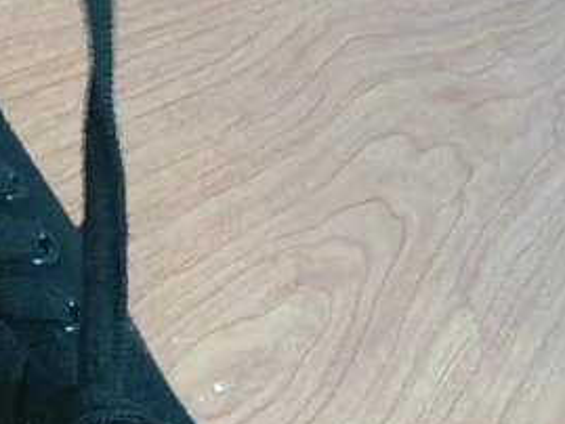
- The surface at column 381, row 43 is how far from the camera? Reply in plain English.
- About 14.6 in.
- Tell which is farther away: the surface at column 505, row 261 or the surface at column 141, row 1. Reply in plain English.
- The surface at column 505, row 261.
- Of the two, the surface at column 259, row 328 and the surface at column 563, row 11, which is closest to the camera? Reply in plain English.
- The surface at column 259, row 328.
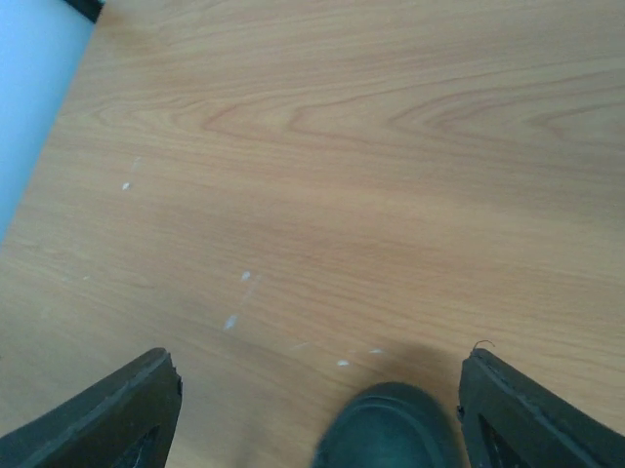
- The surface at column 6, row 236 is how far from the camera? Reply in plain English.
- About 20.3 in.
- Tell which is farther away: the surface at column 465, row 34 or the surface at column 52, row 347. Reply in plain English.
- The surface at column 52, row 347.
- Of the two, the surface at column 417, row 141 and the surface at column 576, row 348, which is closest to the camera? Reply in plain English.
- The surface at column 576, row 348.
